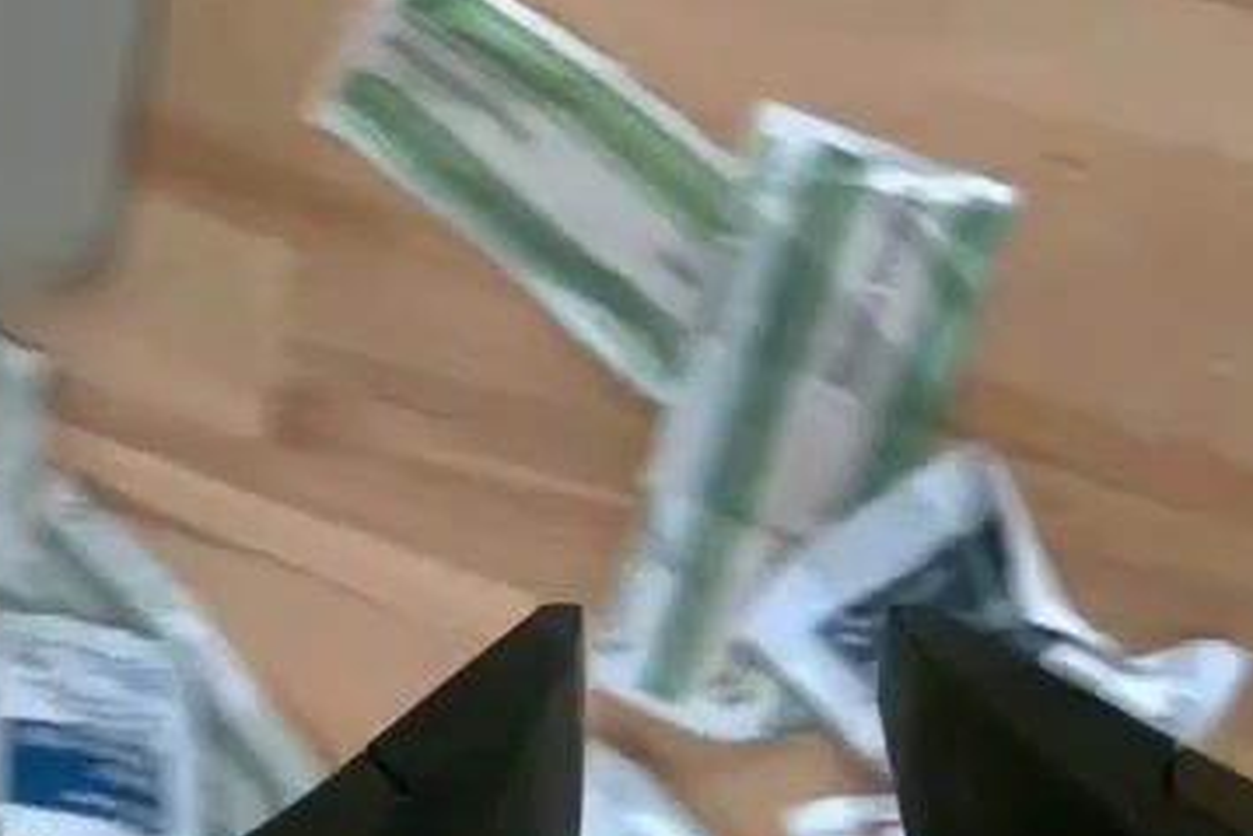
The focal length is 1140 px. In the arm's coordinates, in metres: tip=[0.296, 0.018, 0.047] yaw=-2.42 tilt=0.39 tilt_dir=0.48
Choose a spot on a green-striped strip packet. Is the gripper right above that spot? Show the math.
Green-striped strip packet: at (484, 106)
Where the gripper would land: (864, 489)
Offset right in the picture ≈ -0.058 m
Offset up in the picture ≈ 0.052 m
Picture right, in the arm's axes = (cos(yaw), sin(yaw)) = (cos(-2.42), sin(-2.42)) = (-0.751, -0.661)
Picture up, in the arm's axes = (-sin(yaw), cos(yaw)) = (0.661, -0.751)
Move = offset right × picture right + offset up × picture up = -0.058 × (-0.751, -0.661) + 0.052 × (0.661, -0.751) = (0.078, -0.001) m
Goal = tip + move = (0.296, 0.018) + (0.078, -0.001) = (0.374, 0.017) m
Distance to move = √(0.078² + (-0.001)²) = 0.078 m
Lined up (within 0.02 m)? 0.078 ≥ 0.02, so no
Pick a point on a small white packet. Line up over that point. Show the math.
Small white packet: at (85, 725)
Where the gripper would land: (864, 489)
Offset right in the picture ≈ -0.143 m
Offset up in the picture ≈ -0.062 m
Picture right, in the arm's axes = (cos(yaw), sin(yaw)) = (cos(-2.42), sin(-2.42)) = (-0.751, -0.661)
Picture up, in the arm's axes = (-sin(yaw), cos(yaw)) = (0.661, -0.751)
Move = offset right × picture right + offset up × picture up = -0.143 × (-0.751, -0.661) + (-0.062) × (0.661, -0.751) = (0.066, 0.141) m
Goal = tip + move = (0.296, 0.018) + (0.066, 0.141) = (0.362, 0.159) m
Distance to move = √(0.066² + 0.141²) = 0.156 m
Lined up before the move (within 0.02 m)? 0.156 ≥ 0.02, so no
